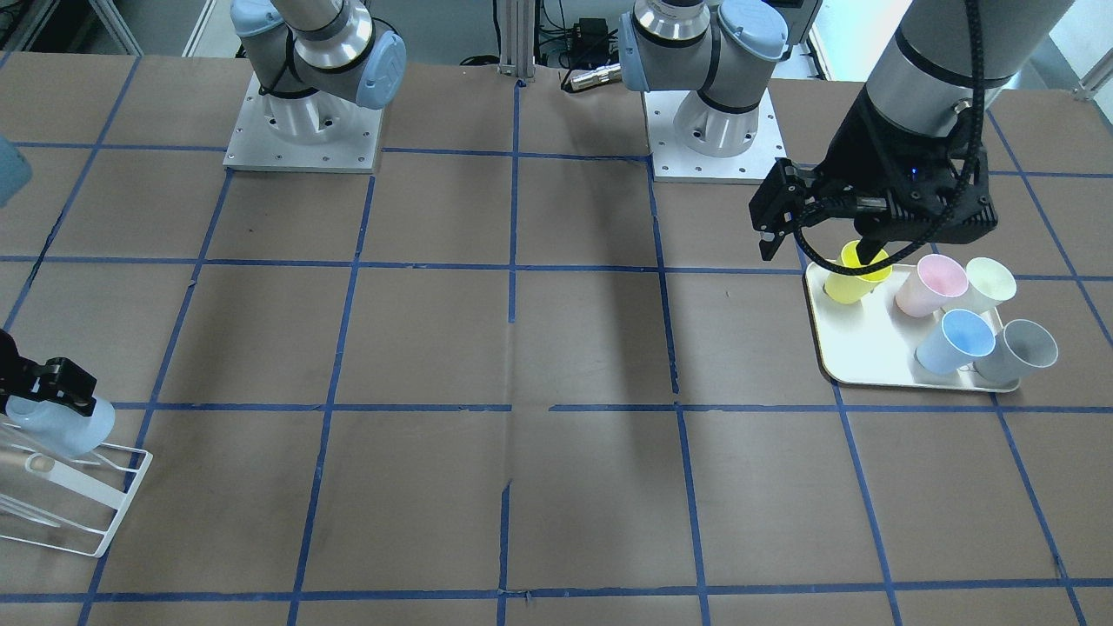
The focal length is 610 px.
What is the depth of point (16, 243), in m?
0.94
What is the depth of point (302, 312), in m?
0.91
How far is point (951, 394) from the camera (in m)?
0.90
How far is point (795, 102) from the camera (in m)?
1.20
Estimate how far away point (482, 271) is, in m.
0.96
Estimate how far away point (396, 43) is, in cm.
89.7
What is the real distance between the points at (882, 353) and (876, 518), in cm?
25.4
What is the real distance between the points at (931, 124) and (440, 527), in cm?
67.0
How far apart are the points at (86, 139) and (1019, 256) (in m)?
1.62
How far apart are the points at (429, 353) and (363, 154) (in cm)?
40.8
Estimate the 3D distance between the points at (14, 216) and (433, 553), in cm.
88.3
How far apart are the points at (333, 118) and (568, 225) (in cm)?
45.4
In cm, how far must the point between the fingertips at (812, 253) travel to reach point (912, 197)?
18.0
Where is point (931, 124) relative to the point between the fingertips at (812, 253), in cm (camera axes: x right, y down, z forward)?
0.3, -6.4, -17.3
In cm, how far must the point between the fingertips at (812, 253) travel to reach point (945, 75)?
21.6
